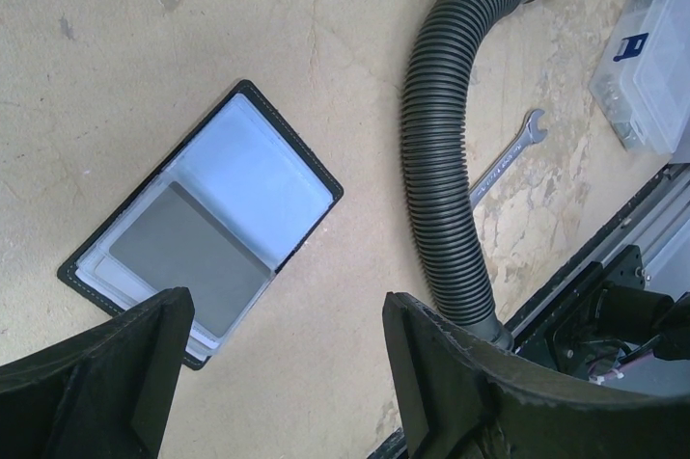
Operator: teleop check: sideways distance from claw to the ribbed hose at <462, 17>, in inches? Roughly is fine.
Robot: Just about 5 in right.
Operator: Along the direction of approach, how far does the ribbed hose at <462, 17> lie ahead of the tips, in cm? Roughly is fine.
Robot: 23 cm from the fingertips.
